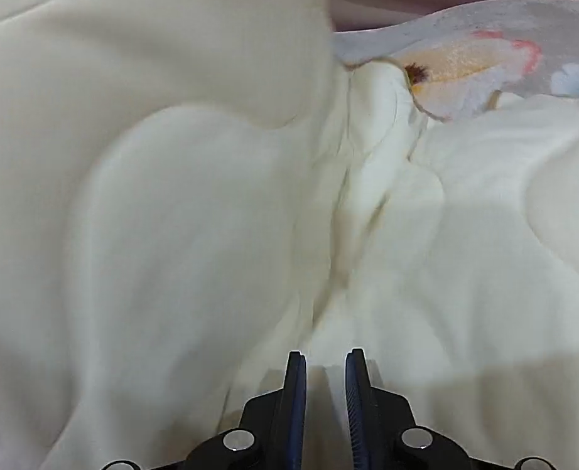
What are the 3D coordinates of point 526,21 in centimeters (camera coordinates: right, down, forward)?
(25.3, -24.8, 32.8)

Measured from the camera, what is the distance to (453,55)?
0.334 m

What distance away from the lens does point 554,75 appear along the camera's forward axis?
0.264 m

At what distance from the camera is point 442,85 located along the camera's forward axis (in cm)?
32.1

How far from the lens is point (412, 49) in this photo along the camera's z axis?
0.378 meters

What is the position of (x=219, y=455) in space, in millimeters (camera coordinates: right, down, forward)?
(-15, 44, 69)

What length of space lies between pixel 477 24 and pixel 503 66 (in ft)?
0.367

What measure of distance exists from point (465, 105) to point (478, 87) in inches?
1.00

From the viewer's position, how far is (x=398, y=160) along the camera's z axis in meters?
0.189

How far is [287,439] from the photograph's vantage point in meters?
0.077

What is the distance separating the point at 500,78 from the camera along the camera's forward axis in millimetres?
291

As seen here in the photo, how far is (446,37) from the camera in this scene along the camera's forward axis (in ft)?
1.197

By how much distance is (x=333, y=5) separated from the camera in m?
0.502

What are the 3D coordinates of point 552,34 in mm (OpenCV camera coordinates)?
(259, -216, 295)
